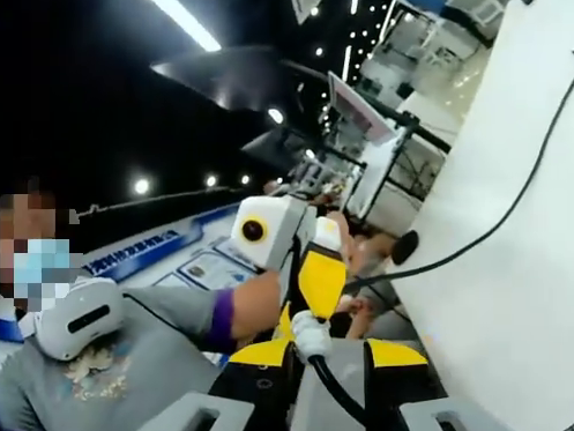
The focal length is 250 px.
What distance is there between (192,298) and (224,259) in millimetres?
2295

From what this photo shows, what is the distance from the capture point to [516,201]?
229 millimetres

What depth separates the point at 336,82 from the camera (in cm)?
59.3

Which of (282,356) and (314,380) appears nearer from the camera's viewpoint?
(282,356)

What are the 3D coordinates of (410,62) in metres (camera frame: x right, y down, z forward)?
(2.687, -3.590, 4.325)

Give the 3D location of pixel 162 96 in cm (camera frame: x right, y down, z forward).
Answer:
(-129.6, -119.5, 204.3)

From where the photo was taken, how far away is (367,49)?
491.9 centimetres

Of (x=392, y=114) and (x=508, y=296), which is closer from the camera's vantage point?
(x=508, y=296)

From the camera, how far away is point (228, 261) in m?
2.630

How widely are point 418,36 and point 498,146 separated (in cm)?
572.9

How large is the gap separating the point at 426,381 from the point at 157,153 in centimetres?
284.9

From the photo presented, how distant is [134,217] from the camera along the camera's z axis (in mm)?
2319

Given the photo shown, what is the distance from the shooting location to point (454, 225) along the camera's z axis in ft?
1.265

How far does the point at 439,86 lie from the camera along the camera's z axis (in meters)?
3.554

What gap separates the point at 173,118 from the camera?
2.350 meters

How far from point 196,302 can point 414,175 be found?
242.9 cm

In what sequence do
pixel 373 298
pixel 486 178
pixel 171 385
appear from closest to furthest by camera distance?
1. pixel 171 385
2. pixel 486 178
3. pixel 373 298

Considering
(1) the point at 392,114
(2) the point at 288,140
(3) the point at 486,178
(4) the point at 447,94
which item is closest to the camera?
(3) the point at 486,178

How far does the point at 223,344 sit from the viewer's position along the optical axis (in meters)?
0.410

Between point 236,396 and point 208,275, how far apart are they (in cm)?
236.9

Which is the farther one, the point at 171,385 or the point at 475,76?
the point at 475,76

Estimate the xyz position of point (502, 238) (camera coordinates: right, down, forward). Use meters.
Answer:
(0.292, 0.029, 0.238)
